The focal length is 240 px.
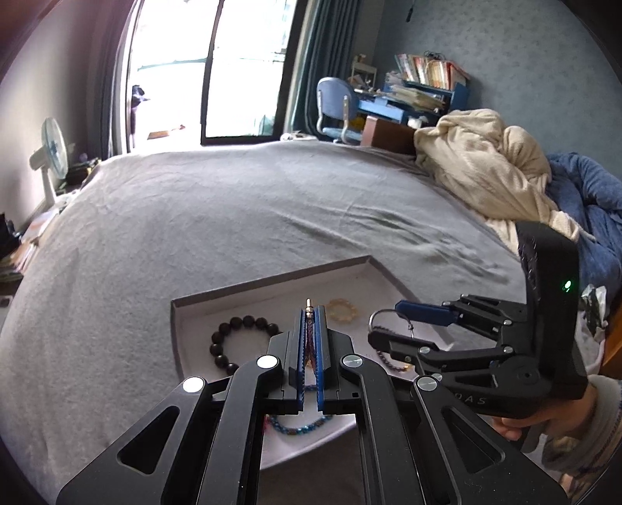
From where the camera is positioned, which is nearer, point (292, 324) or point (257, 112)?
point (292, 324)

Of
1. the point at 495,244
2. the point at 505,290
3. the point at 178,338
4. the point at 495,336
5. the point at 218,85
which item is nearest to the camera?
the point at 495,336

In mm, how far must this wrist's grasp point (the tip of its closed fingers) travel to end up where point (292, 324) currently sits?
158

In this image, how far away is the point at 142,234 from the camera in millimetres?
349

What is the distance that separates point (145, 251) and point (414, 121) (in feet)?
4.655

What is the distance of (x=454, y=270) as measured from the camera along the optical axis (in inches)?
17.45

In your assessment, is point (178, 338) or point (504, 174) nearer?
point (178, 338)

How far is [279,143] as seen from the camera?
890 mm

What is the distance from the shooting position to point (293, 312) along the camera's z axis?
0.295 m

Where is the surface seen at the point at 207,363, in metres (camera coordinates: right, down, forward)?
(-0.107, 0.111, 0.214)

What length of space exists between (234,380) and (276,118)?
260.0 cm

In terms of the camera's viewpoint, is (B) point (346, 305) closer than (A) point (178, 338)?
No

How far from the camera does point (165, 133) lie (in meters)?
2.208

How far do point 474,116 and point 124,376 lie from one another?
1386mm

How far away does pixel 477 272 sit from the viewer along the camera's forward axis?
1.520 ft

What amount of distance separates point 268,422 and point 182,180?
59.0 centimetres

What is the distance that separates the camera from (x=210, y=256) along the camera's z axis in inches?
13.64

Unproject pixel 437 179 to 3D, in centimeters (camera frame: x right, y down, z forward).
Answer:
(61.4, -37.9, 101.0)

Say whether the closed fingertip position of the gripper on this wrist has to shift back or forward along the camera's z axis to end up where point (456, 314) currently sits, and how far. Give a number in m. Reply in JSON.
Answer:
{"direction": "forward", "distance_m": 0.047}

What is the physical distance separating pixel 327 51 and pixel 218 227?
2241 millimetres

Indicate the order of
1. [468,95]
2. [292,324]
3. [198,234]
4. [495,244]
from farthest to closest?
[468,95], [495,244], [198,234], [292,324]

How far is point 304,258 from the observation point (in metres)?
0.392

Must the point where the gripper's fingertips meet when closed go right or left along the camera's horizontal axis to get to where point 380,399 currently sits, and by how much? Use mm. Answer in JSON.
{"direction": "right", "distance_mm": 21}

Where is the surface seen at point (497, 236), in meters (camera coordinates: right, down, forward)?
(0.712, -0.077, 0.711)

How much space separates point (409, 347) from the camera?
0.151 m

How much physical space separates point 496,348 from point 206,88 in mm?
2656

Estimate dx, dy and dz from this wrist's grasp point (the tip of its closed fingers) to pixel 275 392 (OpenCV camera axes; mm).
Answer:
(-11, 9, -63)
